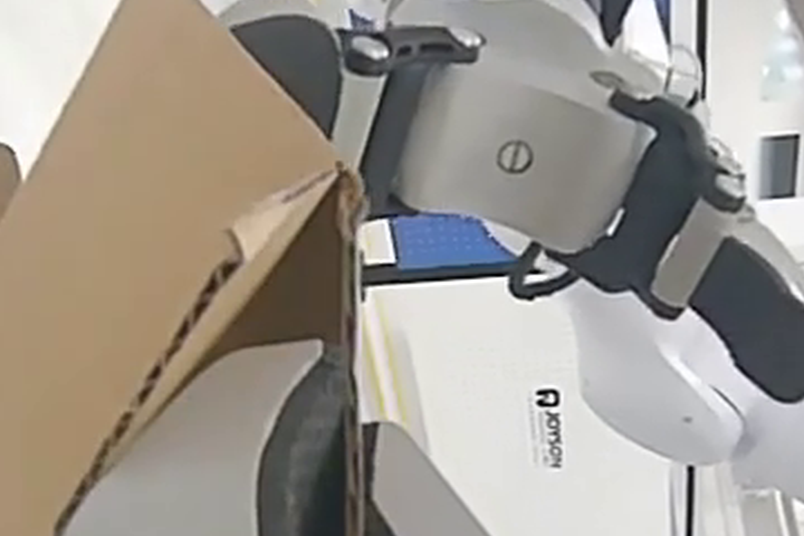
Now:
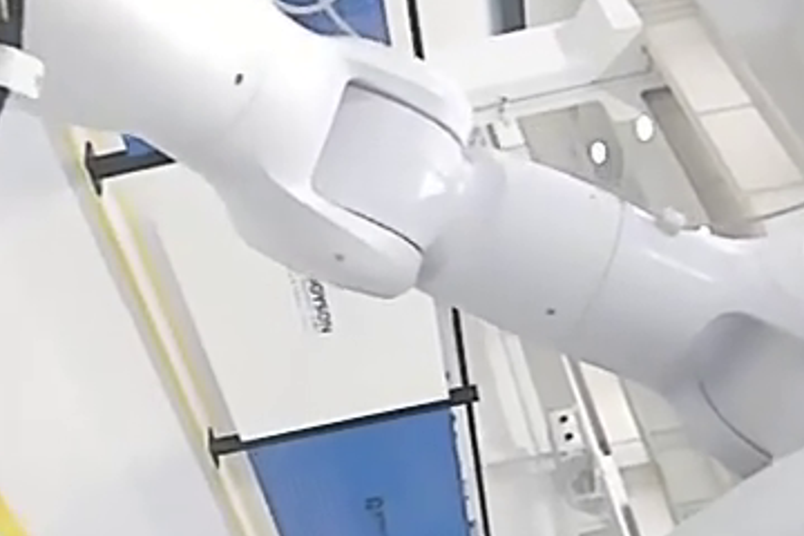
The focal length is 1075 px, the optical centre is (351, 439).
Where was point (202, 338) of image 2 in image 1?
[426, 451]
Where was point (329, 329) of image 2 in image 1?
[559, 463]
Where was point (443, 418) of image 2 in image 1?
out of view
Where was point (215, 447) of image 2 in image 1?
out of view
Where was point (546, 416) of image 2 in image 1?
out of view
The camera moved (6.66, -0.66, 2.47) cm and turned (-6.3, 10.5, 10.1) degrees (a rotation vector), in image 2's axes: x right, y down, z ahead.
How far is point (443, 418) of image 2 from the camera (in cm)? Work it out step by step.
Same point in image 1: out of view, so can't triangulate
Depth ≈ 432.9 cm
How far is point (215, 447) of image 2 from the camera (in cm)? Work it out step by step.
Same point in image 1: out of view, so can't triangulate
Depth ≈ 450.0 cm
